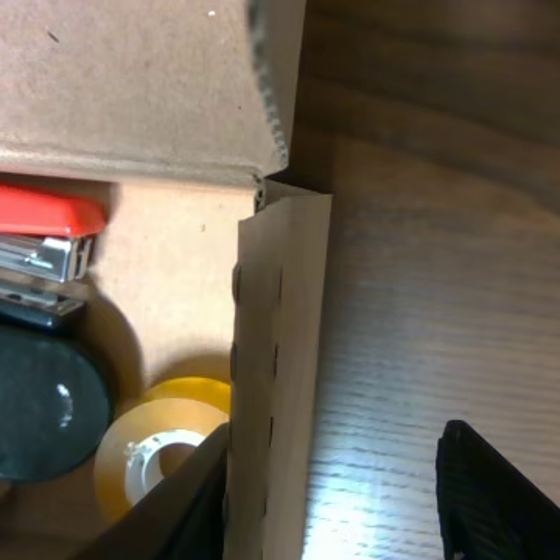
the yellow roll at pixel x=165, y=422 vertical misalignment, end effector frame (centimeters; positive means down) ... 3.1
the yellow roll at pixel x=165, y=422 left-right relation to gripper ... left
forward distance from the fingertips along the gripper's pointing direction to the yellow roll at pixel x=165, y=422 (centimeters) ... 4.8
